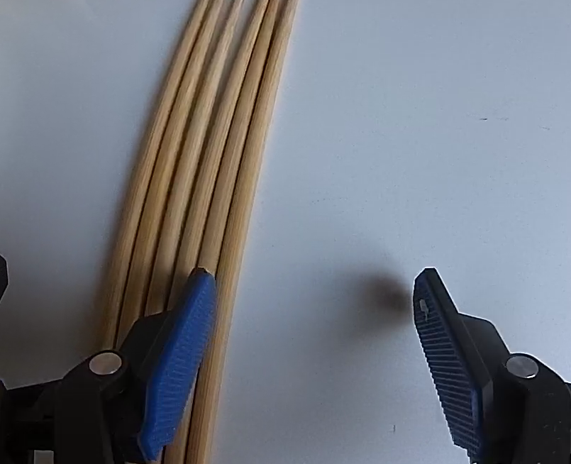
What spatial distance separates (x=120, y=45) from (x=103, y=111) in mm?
40

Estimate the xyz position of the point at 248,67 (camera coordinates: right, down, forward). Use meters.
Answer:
(-0.015, -0.064, 0.162)

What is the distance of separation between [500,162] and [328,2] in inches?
4.11

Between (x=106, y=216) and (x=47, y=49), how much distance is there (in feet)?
0.378

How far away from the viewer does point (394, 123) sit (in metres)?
0.150

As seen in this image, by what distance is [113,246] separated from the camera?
0.479ft

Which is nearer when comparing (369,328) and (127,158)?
(369,328)

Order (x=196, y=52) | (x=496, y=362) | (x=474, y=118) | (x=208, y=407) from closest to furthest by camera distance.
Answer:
1. (x=496, y=362)
2. (x=208, y=407)
3. (x=474, y=118)
4. (x=196, y=52)

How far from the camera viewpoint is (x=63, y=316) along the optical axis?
139mm

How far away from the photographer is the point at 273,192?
0.146 metres

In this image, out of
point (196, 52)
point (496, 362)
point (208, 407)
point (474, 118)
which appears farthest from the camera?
point (196, 52)

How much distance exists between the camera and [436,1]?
0.557 feet

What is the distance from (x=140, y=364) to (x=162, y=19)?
0.544 feet

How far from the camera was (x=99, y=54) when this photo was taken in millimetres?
183

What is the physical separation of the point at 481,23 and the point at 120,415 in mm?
194

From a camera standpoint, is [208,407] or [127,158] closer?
[208,407]

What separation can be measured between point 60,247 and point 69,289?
0.017 metres

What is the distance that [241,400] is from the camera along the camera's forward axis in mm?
123

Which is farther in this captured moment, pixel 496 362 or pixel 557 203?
pixel 557 203

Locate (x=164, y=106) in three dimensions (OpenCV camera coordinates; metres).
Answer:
(-0.048, -0.048, 0.160)

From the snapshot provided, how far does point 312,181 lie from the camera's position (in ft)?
0.477

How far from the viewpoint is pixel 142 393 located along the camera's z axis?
77mm

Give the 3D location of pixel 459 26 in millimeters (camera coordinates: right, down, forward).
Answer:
(75, -88, 163)
